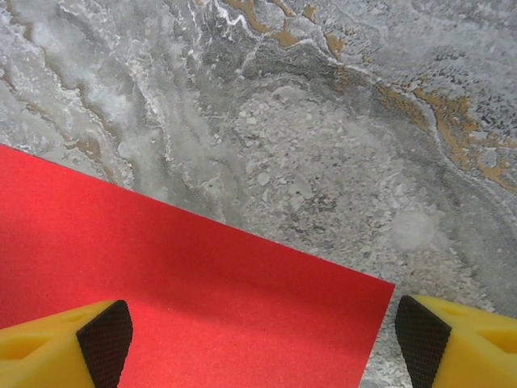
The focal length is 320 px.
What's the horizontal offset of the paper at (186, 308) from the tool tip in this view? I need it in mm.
Left 27 millimetres.
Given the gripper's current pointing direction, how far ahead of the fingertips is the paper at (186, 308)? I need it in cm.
1.3 centimetres.
